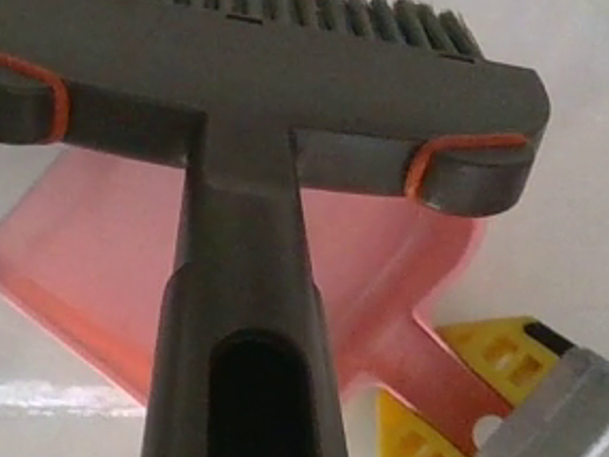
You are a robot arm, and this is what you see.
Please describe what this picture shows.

A dark grey brush with orange trim is in front of a pink dustpan on a pale surface, with yellow gripper-like parts around the dustpan's handle.

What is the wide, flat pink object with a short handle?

A dustpan

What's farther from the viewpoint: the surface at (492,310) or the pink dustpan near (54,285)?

The surface at (492,310).

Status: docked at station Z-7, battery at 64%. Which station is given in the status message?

Z-7

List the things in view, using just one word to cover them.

Tools

